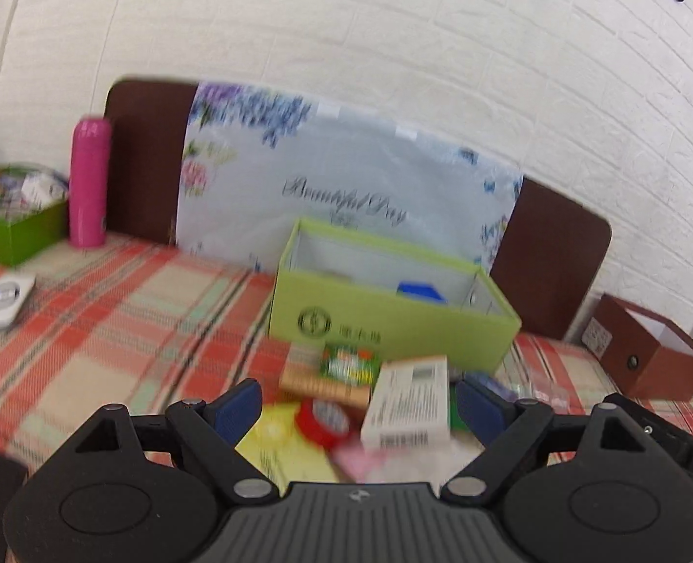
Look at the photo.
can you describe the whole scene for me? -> a black gripper with blue pads is facing a table covered in a red and beige plaid cloth. a pile of small packaged items sits in front of a light green box, with a pink bottle off to the left and a brown box on the right. behind them are a dark brown chair back or panel with a floral cloth over it and a white brick wall.
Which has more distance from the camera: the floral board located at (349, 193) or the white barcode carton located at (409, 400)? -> floral board
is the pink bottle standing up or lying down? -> standing upright
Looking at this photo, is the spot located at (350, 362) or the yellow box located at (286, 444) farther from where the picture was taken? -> spot located at (350, 362)
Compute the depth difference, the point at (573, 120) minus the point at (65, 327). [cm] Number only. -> 15.3
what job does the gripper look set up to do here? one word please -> packing
